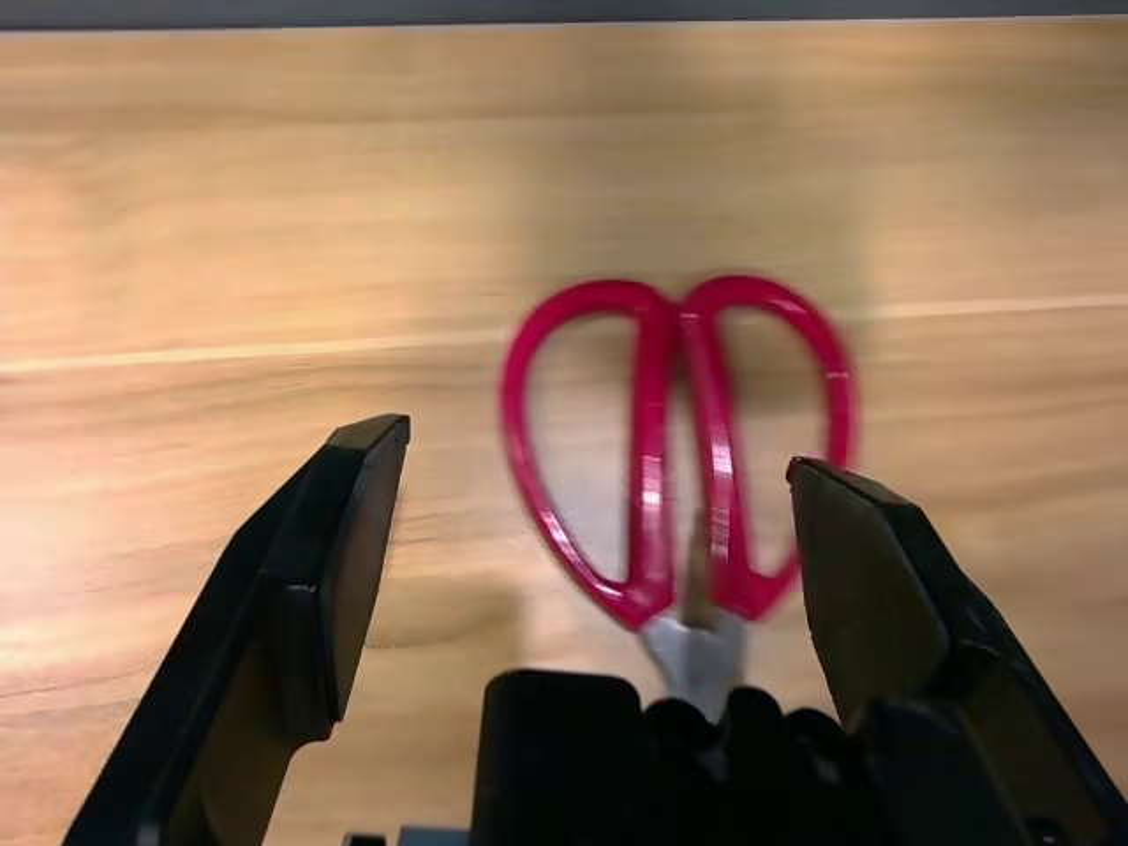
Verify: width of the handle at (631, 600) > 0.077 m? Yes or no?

no

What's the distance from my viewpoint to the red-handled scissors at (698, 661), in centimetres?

Approximately 15.2 cm.

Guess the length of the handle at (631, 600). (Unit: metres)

0.074 m end to end.

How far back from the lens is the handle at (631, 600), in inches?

Estimated at 6.0 in.

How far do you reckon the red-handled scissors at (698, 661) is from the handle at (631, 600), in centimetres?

Roughly 2.0 cm in a straight line.

